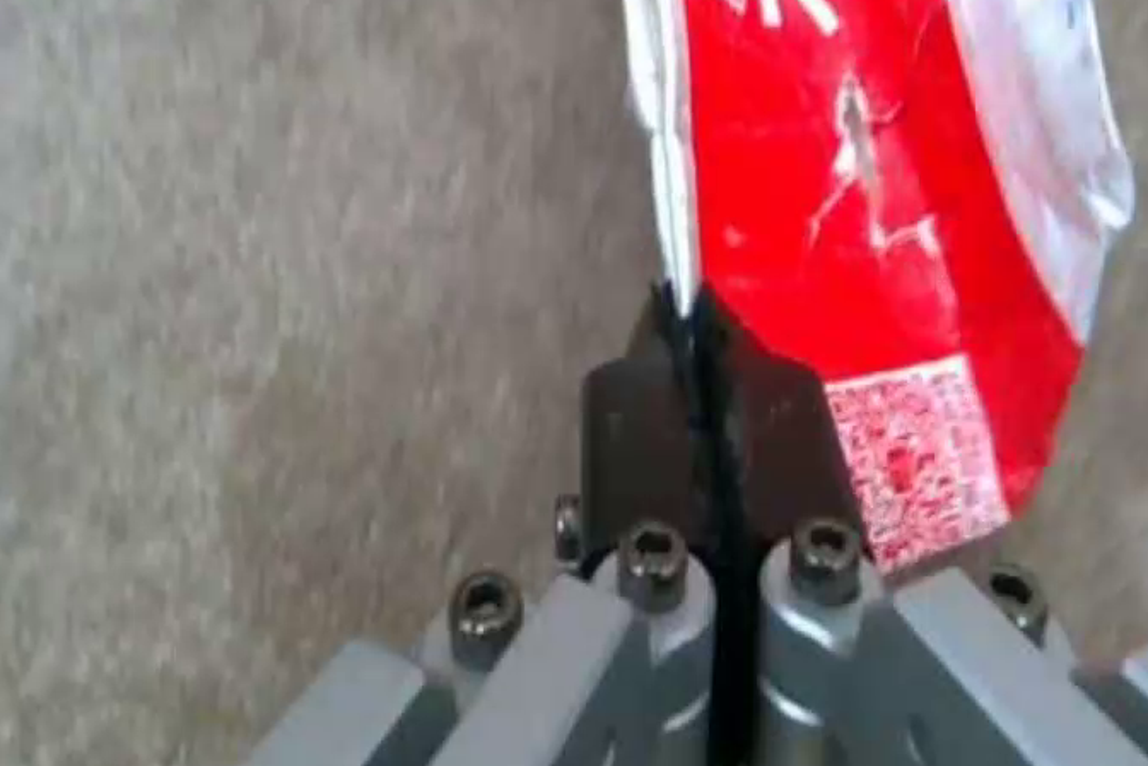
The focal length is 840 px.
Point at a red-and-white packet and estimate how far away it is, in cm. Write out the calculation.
Location: (872, 93)
Endpoints: (653, 163), (1106, 92)
Size in the image = sqrt((1106 - 653)**2 + (163 - 92)**2) = 459 px
Real size ~ 7.5 cm
Depth = focal length * real size / size in the image = 840 * 7.5 / 459 = 13.7 cm
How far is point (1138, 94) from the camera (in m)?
0.208
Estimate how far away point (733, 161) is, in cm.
15.0
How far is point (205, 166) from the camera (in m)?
0.185
